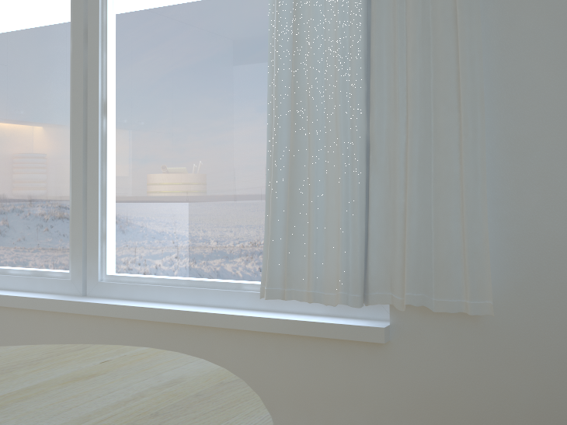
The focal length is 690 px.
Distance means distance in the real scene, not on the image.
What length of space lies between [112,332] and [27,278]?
0.57 metres

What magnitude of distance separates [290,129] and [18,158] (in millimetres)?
1486

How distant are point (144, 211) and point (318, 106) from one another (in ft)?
3.16

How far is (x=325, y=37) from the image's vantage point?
7.20 feet

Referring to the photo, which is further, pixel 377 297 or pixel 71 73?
pixel 71 73

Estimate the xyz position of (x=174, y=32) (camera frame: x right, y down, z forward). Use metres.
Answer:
(-0.44, -0.72, 2.71)

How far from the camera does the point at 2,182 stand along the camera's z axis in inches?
126

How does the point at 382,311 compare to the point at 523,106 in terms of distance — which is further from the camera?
the point at 382,311

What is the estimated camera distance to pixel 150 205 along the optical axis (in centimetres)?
279

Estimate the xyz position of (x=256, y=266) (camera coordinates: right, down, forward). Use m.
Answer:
(-0.10, 0.20, 2.55)

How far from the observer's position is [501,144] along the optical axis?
2.02m

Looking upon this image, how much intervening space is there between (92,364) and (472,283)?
4.16 feet

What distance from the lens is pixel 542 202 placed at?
197 cm

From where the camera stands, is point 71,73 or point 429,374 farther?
point 71,73

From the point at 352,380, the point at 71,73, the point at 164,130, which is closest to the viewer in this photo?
the point at 352,380

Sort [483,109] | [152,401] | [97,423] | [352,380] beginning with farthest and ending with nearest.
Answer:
[352,380], [483,109], [152,401], [97,423]

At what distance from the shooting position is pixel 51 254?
3.06 metres

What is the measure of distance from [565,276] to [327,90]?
91 centimetres

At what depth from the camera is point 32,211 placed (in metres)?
3.11

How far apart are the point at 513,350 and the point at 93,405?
1.51 metres

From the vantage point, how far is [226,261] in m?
2.62

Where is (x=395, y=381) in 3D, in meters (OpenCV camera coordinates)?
(0.36, 0.53, 2.21)

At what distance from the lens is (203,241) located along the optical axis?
267 cm
